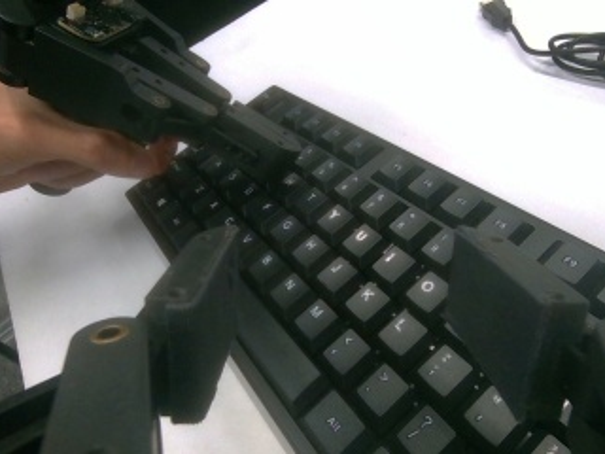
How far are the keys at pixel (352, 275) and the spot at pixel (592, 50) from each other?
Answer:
About 19.2 centimeters
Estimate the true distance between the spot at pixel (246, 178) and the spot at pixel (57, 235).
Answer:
About 14.9 centimeters
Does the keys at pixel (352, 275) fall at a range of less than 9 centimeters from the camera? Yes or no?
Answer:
No
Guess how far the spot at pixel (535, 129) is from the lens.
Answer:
About 21.5 centimeters
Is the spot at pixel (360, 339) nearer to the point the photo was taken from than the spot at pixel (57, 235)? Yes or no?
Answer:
Yes
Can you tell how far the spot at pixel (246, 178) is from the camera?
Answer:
About 23.3 centimeters
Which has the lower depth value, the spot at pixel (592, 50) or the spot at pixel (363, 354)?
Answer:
The spot at pixel (363, 354)
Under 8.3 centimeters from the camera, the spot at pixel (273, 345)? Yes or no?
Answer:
No
